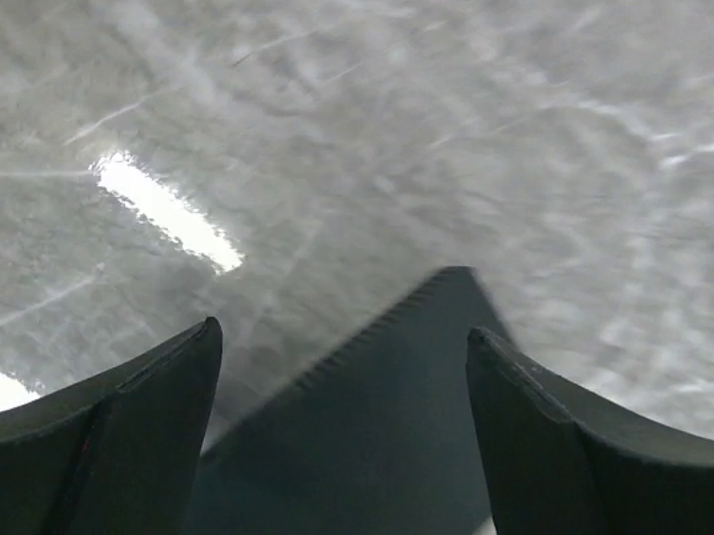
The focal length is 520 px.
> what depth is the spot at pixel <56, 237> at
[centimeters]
Close to 19.4 cm.
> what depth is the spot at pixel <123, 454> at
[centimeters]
Close to 9.1 cm.
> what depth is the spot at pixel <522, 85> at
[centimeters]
Close to 26.2 cm.
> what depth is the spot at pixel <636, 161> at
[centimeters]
Close to 28.6 cm.
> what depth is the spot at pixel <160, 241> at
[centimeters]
Close to 20.6 cm.
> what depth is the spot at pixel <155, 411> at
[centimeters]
Close to 10.4 cm.
